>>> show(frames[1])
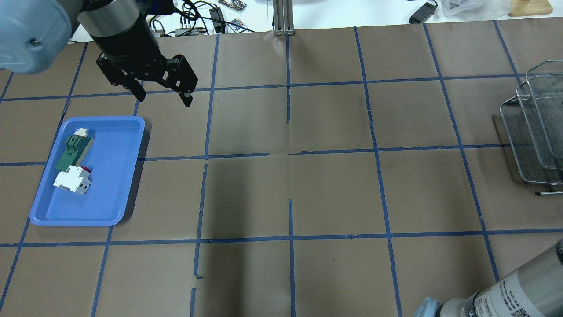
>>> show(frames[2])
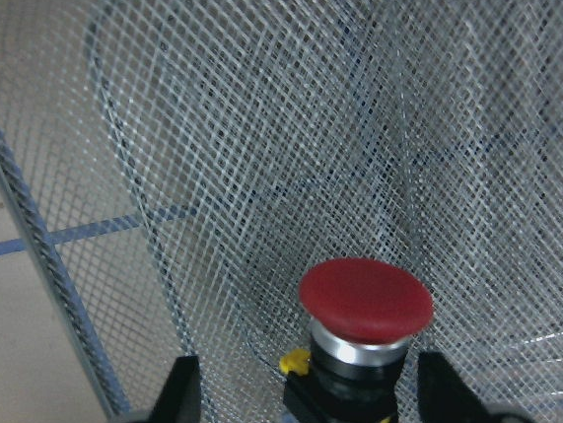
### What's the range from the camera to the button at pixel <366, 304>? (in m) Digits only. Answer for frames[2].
0.191

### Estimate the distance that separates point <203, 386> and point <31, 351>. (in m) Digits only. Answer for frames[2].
0.145

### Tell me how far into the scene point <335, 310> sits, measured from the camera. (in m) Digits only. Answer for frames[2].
0.191

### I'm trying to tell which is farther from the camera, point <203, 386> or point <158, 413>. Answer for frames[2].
point <203, 386>

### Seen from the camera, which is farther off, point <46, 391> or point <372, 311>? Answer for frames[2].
point <46, 391>

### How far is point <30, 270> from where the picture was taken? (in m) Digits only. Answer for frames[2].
0.339

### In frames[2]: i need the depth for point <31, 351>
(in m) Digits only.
0.371

